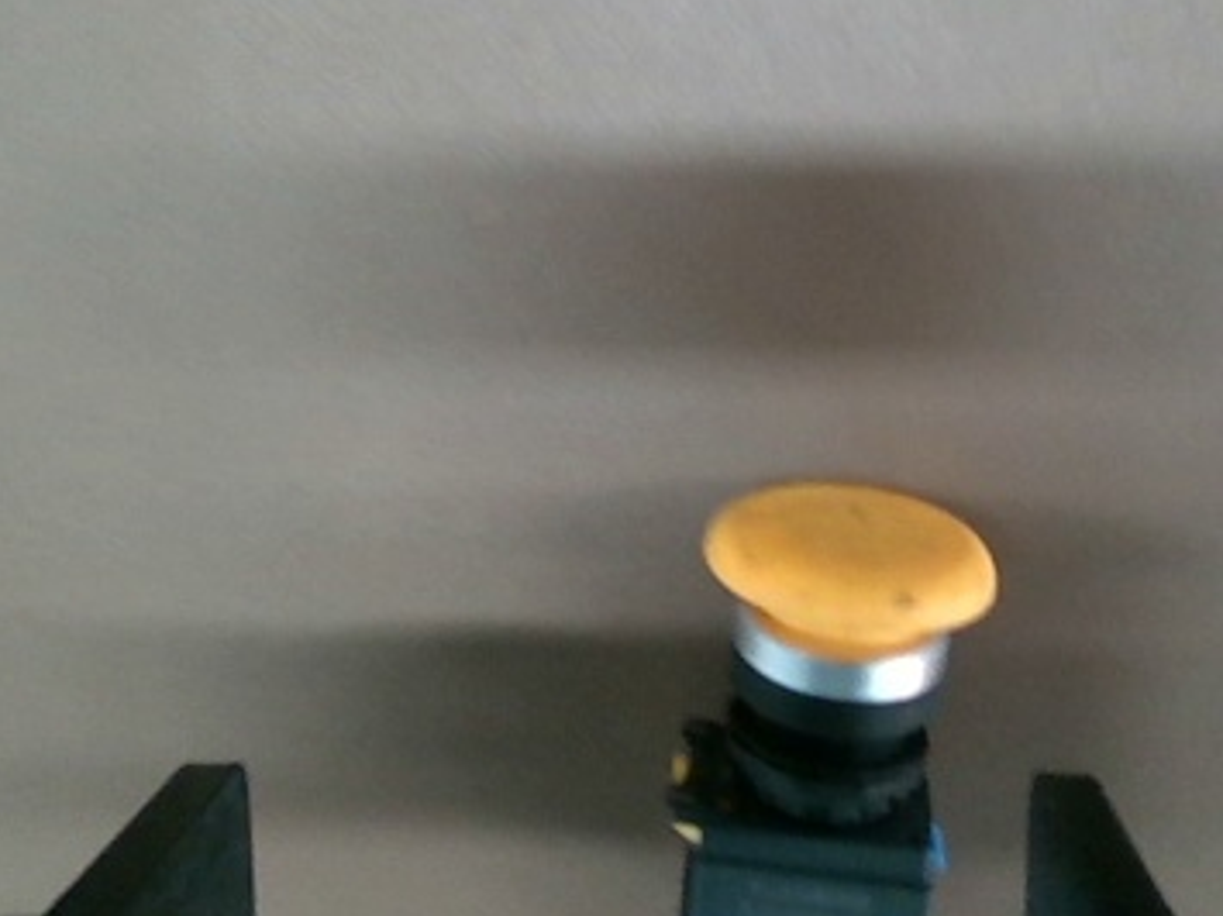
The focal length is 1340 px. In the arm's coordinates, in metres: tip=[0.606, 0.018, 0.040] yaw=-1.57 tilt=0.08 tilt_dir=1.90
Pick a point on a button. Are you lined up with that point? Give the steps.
Button: at (825, 814)
Going straight down, the gripper lands at: (688, 671)
Gap right in the picture ≈ 0.021 m
Gap up in the picture ≈ -0.009 m
Picture right, in the arm's axes = (cos(yaw), sin(yaw)) = (cos(-1.57), sin(-1.57)) = (0.001, -1.000)
Picture up, in the arm's axes = (-sin(yaw), cos(yaw)) = (1.000, 0.001)
Move = gap right × picture right + gap up × picture up = 0.021 × (0.001, -1.000) + (-0.009) × (1.000, 0.001) = (-0.009, -0.021) m
New position = tip + move = (0.606, 0.018) + (-0.009, -0.021) = (0.597, -0.003) m
Distance to move = √((-0.009)² + (-0.021)²) = 0.023 m
Lined up (within 0.02 m)? 0.023 ≥ 0.02, so no
